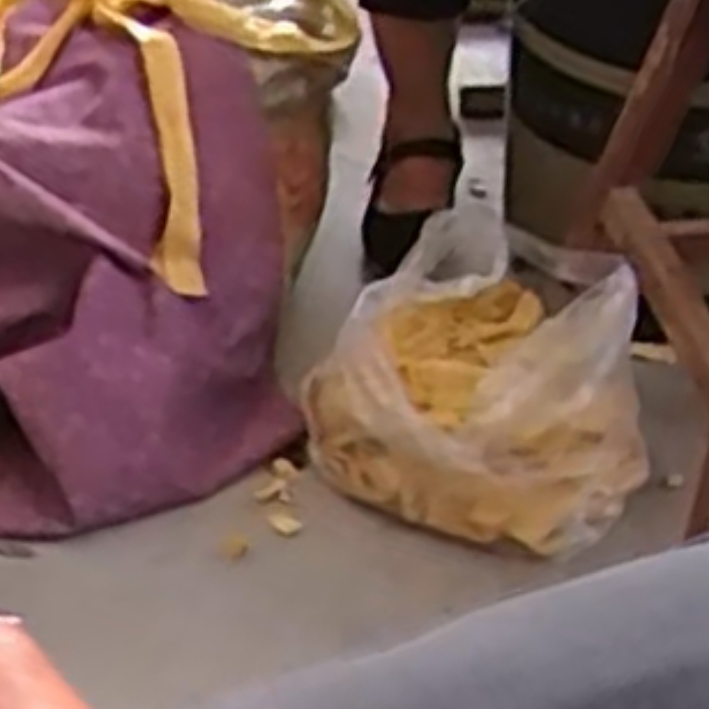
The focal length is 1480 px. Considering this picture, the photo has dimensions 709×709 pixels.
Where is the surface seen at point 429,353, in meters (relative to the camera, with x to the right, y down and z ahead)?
(0.058, 0.000, 1.153)

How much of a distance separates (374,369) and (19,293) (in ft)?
0.891

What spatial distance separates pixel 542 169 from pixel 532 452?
280 mm

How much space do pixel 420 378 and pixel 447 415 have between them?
0.047 m

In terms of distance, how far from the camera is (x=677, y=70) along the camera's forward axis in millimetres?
1094

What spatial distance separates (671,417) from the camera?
4.126 ft

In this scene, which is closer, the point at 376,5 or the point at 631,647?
the point at 631,647

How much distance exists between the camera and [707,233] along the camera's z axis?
3.997 feet

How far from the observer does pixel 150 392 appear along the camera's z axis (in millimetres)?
1088

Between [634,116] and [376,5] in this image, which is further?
[376,5]

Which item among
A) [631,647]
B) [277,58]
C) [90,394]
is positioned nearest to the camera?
[631,647]

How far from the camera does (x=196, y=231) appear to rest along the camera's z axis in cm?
118.4

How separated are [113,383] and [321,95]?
35.1 cm

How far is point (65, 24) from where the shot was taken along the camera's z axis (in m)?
1.284

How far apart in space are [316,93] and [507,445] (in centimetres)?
41.8

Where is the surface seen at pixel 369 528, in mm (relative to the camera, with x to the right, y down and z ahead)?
(11, 129, 1092)

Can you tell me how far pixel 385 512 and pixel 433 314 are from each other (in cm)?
19.4

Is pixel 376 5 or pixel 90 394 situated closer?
pixel 90 394

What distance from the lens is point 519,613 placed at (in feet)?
1.218

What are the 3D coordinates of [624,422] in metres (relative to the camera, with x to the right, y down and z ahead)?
(0.202, 0.050, 1.095)

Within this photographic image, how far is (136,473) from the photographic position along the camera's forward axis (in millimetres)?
1090

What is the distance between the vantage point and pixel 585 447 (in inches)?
43.04

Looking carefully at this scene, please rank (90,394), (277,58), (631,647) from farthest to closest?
1. (277,58)
2. (90,394)
3. (631,647)
